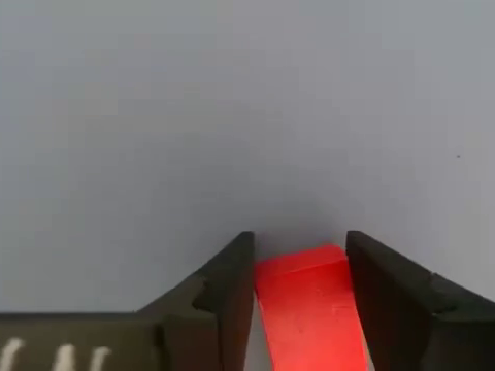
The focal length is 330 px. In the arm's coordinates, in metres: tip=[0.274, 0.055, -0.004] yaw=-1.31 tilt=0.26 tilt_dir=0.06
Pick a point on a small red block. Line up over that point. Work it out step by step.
Small red block: pixel (307, 299)
Spot straight below the gripper: (300, 243)
Offset right in the picture ≈ 0.001 m
Offset up in the picture ≈ -0.013 m
Picture right, in the arm's axes = (cos(yaw), sin(yaw)) = (cos(-1.31), sin(-1.31)) = (0.258, -0.966)
Picture up, in the arm's axes = (-sin(yaw), cos(yaw)) = (0.966, 0.258)
Move = offset right × picture right + offset up × picture up = 0.001 × (0.258, -0.966) + (-0.013) × (0.966, 0.258) = (-0.012, -0.004) m
New position = tip + move = (0.274, 0.055) + (-0.012, -0.004) = (0.262, 0.051) m
Distance to move = √((-0.012)² + (-0.004)²) = 0.013 m
Lined up already (within 0.02 m)? 0.013 < 0.02, so yes
